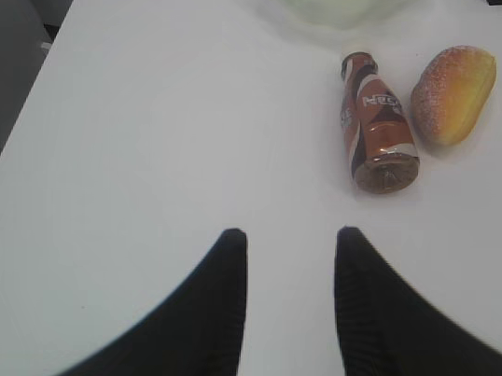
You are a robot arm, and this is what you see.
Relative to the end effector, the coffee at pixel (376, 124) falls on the right.
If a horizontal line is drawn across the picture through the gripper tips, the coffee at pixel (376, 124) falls above it.
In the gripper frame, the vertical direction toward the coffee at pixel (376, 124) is down.
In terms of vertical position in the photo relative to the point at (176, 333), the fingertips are further up.
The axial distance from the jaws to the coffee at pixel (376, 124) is 27 cm.
